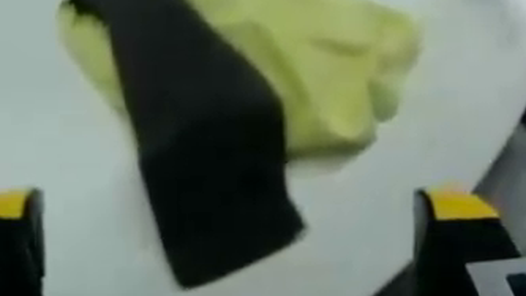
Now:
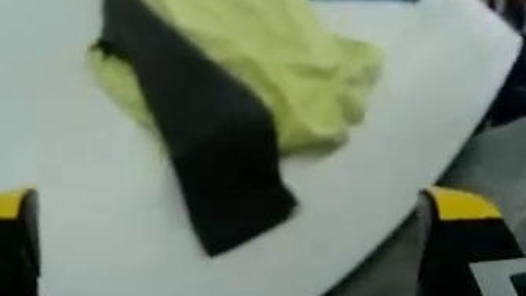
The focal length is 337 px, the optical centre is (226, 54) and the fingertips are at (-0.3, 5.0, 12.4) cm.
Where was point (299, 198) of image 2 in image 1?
[306, 219]
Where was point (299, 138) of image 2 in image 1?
[314, 137]
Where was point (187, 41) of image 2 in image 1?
[181, 0]
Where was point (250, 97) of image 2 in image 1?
[252, 77]
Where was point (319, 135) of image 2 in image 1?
[340, 133]
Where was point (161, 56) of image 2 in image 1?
[145, 19]
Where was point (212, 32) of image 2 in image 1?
out of view
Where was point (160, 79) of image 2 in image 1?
[138, 51]
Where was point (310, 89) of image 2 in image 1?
[331, 71]
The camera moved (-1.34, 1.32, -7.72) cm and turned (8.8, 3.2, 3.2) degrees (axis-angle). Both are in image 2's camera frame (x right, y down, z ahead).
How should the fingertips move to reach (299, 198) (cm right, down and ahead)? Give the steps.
Match in image 1: (306, 219)
Lens distortion: noticeable, but triangulation still works here
Corrected for the turn = (306, 219) rotated by (-8.8, -3.2, -3.2) degrees = (304, 281)
Shift in y = 281 - 198 = 83 px
Pixels from centre = 281 - 54 = 227 px
Depth = (focal length * move down - pixels from centre * move ahead) / shift = (337 * 1.32 - 227 * (-7.72)) / 83 = (444.84 - (-1752.44)) / 83 = 2197.28 / 83 = 26.5 cm
Right of the camera ~ 6.3 cm
Down from the camera ~ 12.4 cm
From the fingertips = (right, down, depth) - fingertips = (6.3, 12.4, 26.5) - (-0.3, 5.0, 12.4) = (6.6, 7.4, 14.1) cm
Between the fingers? no
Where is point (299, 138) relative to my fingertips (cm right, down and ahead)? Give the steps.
Match in image 1: (314, 137)
Lens distortion: small
Corrected for the turn = (314, 137) rotated by (-8.8, -3.2, -3.2) degrees = (304, 188)
Shift in y = 188 - 138 = 50 px
Pixels from centre = 188 - 54 = 134 px
Depth = (focal length * move down - pixels from centre * move ahead) / shift = (337 * 1.32 - 134 * (-7.72)) / 50 = (444.84 - (-1034.48)) / 50 = 1479.32 / 50 = 29.6 cm
Right of the camera ~ 6.7 cm
Down from the camera ~ 7.7 cm
From the fingertips = (right, down, depth) - fingertips = (6.7, 7.7, 29.6) - (-0.3, 5.0, 12.4) = (7.0, 2.7, 17.2) cm
Between the fingers? no
